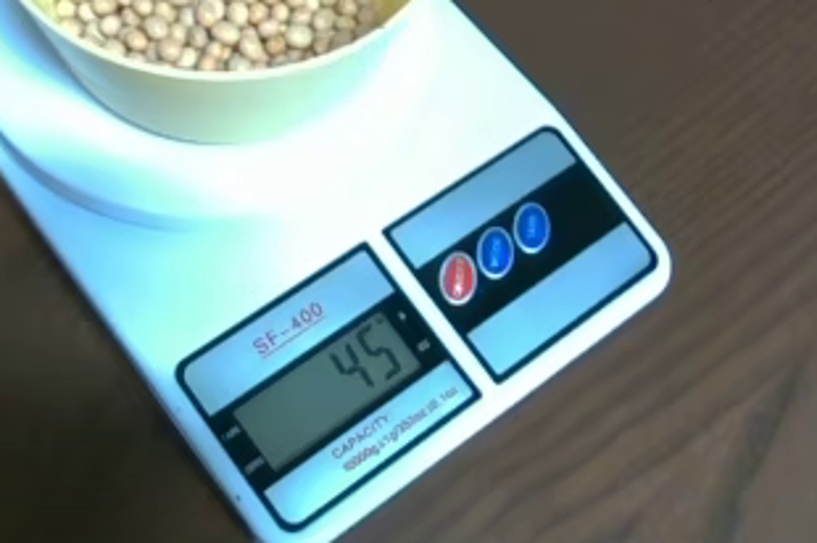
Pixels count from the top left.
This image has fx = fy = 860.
Question: How wide is the display, for grasping purposes?
Answer: Approx. 20mm

Question: Let me know the length of the display.
Answer: Approx. 51mm

